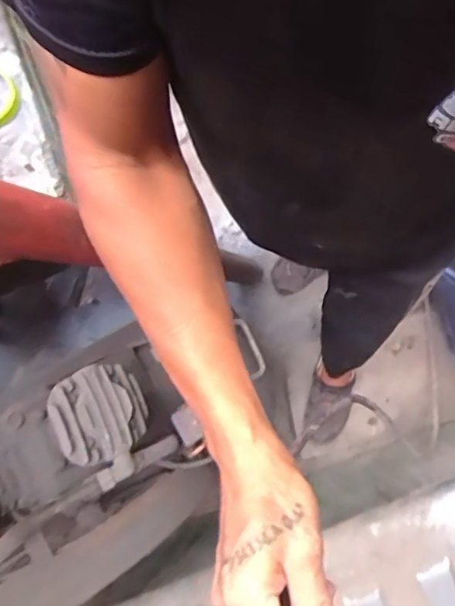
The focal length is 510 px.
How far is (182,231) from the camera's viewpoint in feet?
1.262

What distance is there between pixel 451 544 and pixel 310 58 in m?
0.917

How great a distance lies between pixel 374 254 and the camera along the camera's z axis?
412mm

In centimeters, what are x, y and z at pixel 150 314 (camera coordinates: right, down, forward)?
(-5.1, 0.5, 37.4)

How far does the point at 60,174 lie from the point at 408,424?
1.002m

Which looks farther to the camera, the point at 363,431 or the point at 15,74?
the point at 363,431

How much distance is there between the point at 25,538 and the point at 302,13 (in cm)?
68.6

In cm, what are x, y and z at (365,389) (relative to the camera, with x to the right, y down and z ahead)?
(35.5, 21.3, 130.0)

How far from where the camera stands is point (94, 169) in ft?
1.196

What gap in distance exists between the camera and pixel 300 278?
134.8 cm

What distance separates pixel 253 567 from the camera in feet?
1.049

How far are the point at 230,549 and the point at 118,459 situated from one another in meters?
0.416

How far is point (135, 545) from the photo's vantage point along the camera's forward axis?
2.454 feet

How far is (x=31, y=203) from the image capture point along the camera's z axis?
1.685ft

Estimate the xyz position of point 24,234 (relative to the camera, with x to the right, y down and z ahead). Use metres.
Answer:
(-0.185, -0.069, 0.511)

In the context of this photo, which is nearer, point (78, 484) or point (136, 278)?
point (136, 278)

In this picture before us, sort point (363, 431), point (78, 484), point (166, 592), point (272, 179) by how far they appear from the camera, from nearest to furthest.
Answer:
point (272, 179) → point (78, 484) → point (166, 592) → point (363, 431)

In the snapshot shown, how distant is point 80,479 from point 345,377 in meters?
0.693

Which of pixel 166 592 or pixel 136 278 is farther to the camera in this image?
pixel 166 592

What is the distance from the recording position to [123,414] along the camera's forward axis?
2.444 feet

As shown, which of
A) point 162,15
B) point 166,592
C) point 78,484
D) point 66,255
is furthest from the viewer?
point 166,592

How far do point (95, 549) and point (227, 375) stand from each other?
0.458 m

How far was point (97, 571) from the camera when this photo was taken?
28.30 inches
